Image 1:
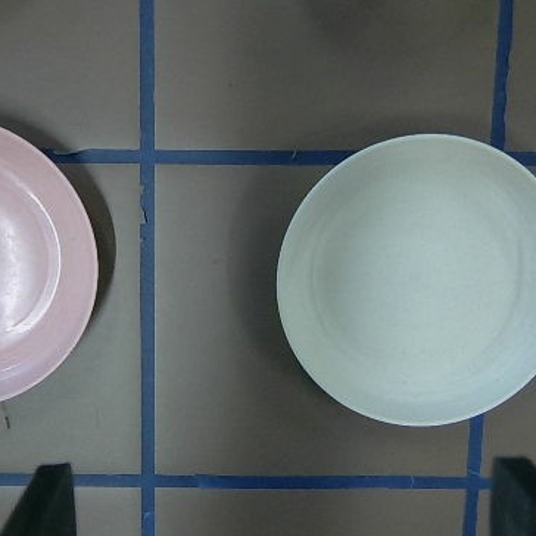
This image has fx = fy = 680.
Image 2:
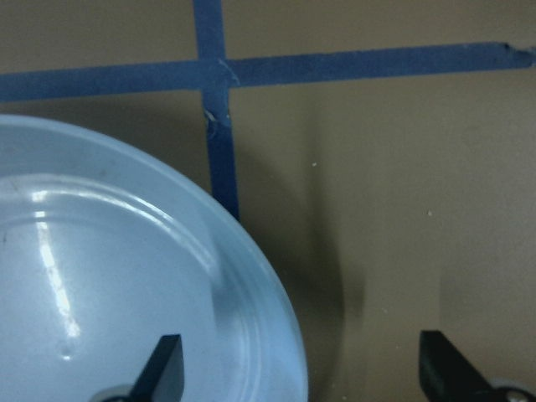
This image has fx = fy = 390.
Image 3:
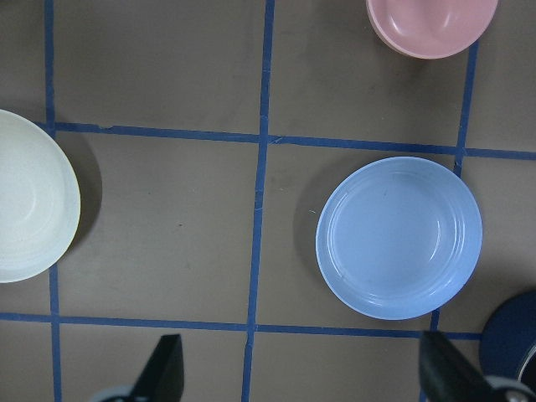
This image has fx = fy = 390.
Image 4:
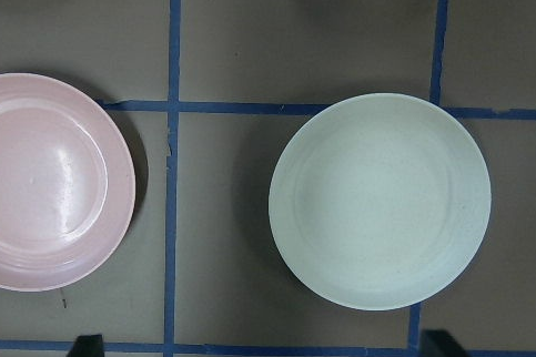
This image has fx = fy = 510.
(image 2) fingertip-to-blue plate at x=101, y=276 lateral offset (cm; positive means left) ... 8.0
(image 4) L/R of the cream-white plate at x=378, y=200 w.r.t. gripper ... right
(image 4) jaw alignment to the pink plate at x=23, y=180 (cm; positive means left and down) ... [20.0, -0.1]
